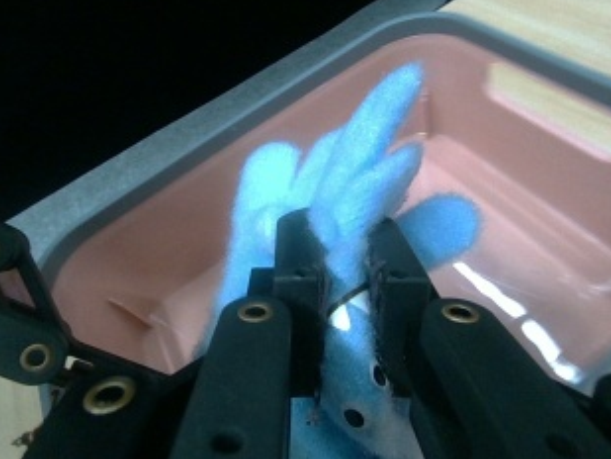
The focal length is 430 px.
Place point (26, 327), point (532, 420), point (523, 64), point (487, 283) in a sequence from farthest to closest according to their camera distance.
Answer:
point (487, 283), point (523, 64), point (26, 327), point (532, 420)

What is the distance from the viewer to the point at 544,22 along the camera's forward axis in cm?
33.9

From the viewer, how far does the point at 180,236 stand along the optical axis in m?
0.26

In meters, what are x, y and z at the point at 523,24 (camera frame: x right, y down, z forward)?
(0.172, -0.162, 0.344)

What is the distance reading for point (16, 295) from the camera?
0.08m

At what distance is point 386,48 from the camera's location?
253 mm

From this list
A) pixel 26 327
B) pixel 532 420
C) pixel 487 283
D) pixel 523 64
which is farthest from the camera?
pixel 487 283

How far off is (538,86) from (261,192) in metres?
0.18

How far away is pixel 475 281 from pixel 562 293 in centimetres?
4.1

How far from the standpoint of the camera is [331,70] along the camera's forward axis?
0.24m

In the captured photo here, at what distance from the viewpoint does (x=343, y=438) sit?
8.3 centimetres

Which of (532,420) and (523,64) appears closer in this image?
(532,420)

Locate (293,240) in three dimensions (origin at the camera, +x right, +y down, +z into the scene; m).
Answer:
(-0.002, 0.002, 0.088)

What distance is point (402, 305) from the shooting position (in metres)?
0.07

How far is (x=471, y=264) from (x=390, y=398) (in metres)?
0.18

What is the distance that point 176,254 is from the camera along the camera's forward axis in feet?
0.88

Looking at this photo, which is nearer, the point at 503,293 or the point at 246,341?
the point at 246,341

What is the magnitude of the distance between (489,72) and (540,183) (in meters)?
0.07

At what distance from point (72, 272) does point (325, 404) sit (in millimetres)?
196

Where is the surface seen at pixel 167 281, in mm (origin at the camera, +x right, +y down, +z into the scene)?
(-90, 34, 276)

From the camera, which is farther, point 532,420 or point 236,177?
point 236,177

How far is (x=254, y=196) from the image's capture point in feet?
0.34

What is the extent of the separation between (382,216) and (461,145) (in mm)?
211
